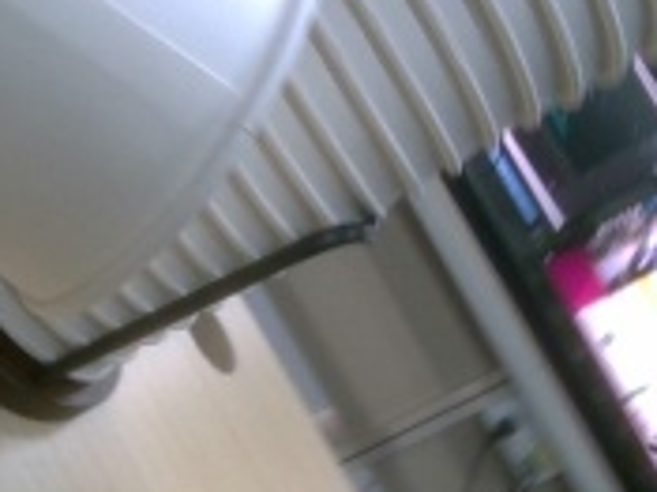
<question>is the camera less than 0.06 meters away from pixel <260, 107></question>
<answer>no</answer>
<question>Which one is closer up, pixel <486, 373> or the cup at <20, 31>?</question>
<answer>the cup at <20, 31></answer>
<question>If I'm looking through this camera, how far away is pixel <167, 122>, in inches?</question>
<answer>4.5 inches</answer>
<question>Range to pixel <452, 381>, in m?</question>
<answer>1.664 meters</answer>
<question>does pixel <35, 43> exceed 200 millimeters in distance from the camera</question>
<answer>no</answer>
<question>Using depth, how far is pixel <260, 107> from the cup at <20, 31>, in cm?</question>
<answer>3.4 centimeters</answer>
